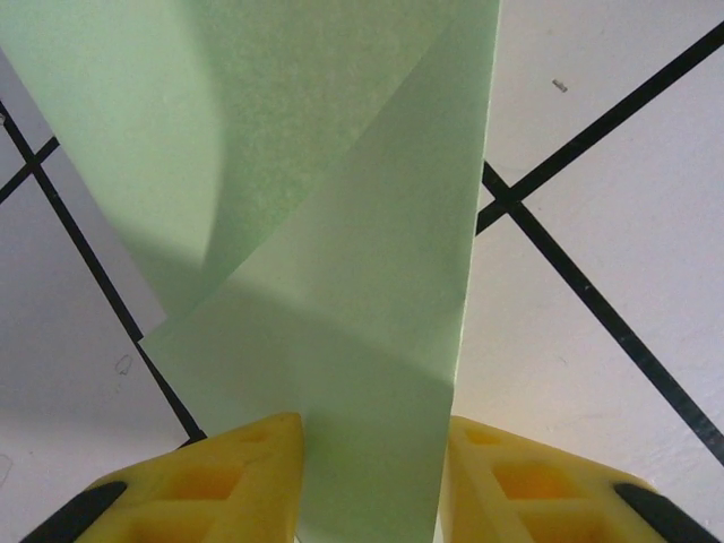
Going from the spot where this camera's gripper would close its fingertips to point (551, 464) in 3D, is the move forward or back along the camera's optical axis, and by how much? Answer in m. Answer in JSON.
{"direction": "back", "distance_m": 0.022}

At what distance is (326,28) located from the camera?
0.112 metres

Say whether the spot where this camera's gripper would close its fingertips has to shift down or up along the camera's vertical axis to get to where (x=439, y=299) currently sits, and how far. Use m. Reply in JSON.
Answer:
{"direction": "up", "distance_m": 0.028}

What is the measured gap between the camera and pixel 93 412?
0.128m

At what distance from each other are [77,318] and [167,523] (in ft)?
0.313

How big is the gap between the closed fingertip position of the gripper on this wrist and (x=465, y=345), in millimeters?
30

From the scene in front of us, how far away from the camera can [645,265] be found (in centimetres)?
9.5

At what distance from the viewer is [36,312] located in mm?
135

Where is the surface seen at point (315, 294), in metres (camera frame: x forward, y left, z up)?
(0.110, 0.011, -0.005)

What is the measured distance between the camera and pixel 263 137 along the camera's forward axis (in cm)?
11.8

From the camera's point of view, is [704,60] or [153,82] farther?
[153,82]

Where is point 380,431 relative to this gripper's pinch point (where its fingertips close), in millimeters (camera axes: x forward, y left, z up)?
(10, -3, -2)

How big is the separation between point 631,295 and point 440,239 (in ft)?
0.139

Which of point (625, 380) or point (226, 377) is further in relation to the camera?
point (226, 377)

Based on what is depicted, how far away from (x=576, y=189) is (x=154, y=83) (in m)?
0.113

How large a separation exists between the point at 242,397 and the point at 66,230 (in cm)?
7.6

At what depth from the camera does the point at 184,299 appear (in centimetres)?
12.4

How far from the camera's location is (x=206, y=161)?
122mm

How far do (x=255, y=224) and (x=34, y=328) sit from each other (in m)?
0.079

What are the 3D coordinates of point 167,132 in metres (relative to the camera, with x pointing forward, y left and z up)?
(0.124, 0.054, 0.039)

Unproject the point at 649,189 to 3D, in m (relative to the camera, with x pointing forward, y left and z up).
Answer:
(0.095, -0.062, 0.018)

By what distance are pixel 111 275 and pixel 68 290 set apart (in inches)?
0.64

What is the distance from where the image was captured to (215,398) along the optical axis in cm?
11.9

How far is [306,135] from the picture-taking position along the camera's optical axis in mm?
115
